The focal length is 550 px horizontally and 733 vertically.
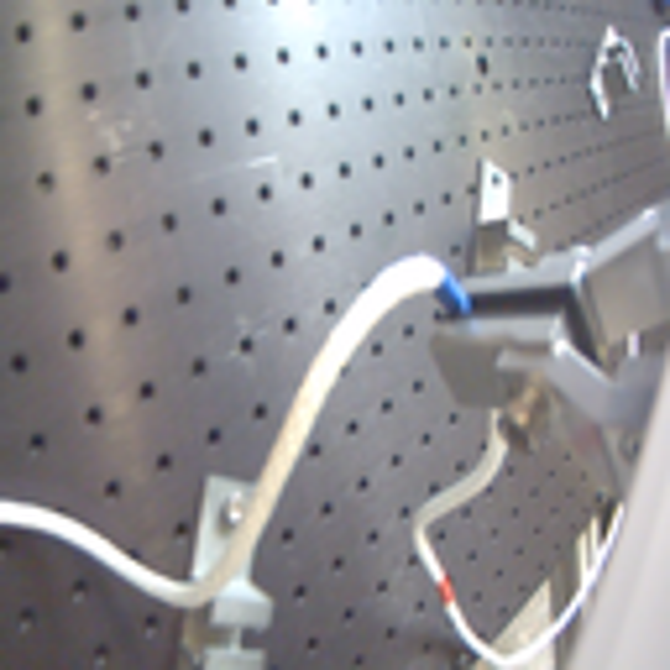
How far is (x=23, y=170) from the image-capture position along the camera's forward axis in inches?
7.49

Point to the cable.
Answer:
(337, 348)

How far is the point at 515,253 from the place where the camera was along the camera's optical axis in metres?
0.337

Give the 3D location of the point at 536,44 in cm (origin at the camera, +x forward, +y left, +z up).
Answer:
(39.9, -15.8, 17.8)

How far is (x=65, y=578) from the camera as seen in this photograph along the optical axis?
0.199 m

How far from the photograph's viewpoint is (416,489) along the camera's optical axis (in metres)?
0.315

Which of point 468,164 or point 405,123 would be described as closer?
point 405,123

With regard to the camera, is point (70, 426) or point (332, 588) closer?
point (70, 426)

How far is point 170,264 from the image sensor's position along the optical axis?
229 millimetres

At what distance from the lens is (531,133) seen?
1.276 feet

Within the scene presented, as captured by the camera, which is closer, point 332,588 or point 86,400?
point 86,400

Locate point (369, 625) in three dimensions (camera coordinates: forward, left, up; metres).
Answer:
(0.295, -0.016, -0.122)

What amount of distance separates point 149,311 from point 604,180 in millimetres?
421

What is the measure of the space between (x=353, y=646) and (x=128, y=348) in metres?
0.173

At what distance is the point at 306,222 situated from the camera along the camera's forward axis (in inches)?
10.64

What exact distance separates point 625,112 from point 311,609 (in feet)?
1.575

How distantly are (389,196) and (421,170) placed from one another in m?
0.029

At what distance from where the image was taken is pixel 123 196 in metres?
0.216

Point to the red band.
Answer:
[447,594]
